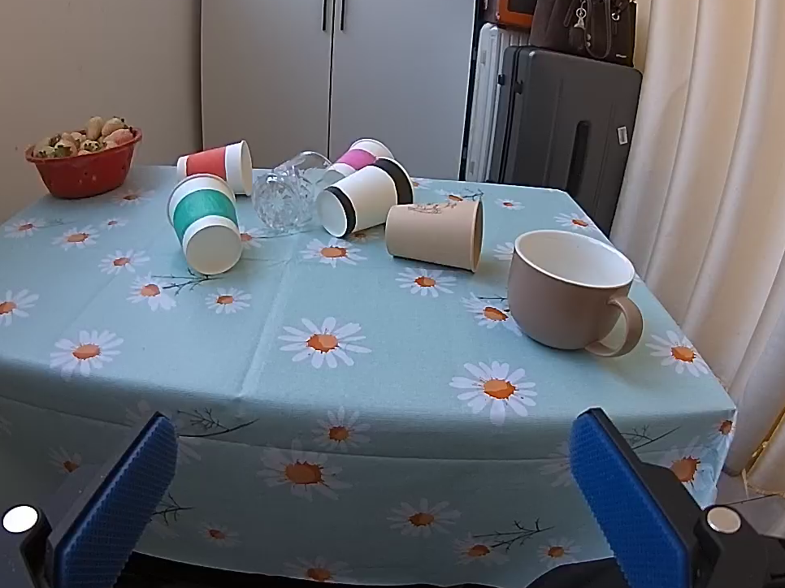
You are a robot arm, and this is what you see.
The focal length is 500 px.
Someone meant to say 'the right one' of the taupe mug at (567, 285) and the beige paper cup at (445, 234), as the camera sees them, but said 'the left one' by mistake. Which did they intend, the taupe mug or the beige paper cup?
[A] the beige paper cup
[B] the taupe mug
[B] the taupe mug
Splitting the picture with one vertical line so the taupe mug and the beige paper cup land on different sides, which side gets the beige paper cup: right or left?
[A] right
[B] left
[B] left
